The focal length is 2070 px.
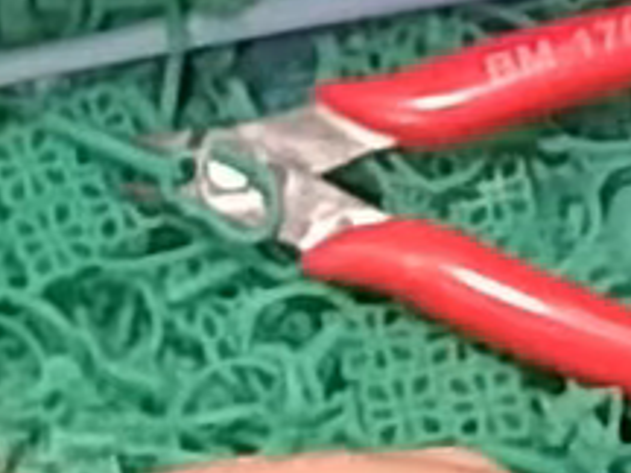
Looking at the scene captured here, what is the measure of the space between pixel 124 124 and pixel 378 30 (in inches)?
1.79

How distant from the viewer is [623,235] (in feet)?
1.122

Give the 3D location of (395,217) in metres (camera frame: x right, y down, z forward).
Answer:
(0.013, -0.003, 0.338)

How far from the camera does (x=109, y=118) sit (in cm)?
33.9

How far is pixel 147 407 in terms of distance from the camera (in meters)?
0.335

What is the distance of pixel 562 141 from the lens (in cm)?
34.9

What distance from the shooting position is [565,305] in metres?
0.326

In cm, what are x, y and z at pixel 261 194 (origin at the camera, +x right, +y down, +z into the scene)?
(-0.9, -0.7, 33.1)

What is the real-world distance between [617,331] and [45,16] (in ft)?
0.352

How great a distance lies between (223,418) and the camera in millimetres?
331

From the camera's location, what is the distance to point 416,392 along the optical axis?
32.6 cm

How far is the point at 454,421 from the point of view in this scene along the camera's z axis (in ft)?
1.063

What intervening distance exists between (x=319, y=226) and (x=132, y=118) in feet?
0.120

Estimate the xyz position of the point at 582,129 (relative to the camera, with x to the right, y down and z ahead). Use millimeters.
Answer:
(45, -18, 349)

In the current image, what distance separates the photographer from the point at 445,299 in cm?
32.9
